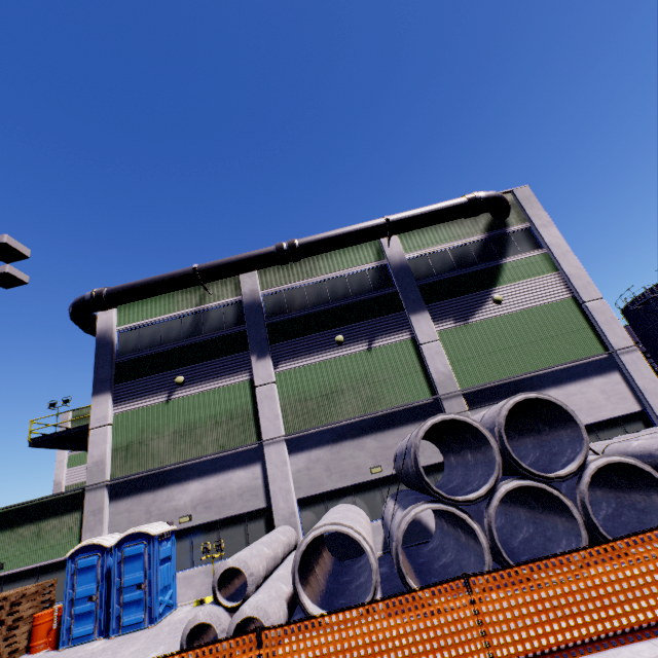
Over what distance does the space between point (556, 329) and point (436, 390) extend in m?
6.48

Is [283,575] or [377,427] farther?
[377,427]

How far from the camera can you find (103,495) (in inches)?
559

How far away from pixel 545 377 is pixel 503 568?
40.2ft

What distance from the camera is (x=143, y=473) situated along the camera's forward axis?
573 inches

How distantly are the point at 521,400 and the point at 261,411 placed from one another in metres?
10.5

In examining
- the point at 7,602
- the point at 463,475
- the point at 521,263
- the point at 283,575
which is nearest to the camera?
the point at 283,575

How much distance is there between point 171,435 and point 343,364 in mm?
8615

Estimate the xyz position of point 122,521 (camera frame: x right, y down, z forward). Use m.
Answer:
(-8.70, 8.14, 13.89)

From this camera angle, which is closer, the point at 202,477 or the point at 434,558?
the point at 434,558

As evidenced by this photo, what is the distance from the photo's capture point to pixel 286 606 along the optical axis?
25.2 ft

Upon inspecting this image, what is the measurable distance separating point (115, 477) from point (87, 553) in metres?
3.29

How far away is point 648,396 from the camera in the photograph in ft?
44.7

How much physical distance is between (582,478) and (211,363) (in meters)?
14.7

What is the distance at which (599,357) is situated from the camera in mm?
14656

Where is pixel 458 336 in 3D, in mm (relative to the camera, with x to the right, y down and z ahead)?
(6149, 367, 15680)

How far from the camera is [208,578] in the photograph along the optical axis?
41.9 ft

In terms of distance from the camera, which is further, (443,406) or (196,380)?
(196,380)

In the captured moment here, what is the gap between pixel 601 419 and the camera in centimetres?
1370

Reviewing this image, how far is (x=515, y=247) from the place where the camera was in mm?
17469

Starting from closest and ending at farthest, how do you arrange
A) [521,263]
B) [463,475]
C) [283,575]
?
[283,575] < [463,475] < [521,263]

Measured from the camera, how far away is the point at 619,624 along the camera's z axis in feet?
14.0

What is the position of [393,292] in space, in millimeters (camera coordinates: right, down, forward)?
(3314, -1882, 16969)
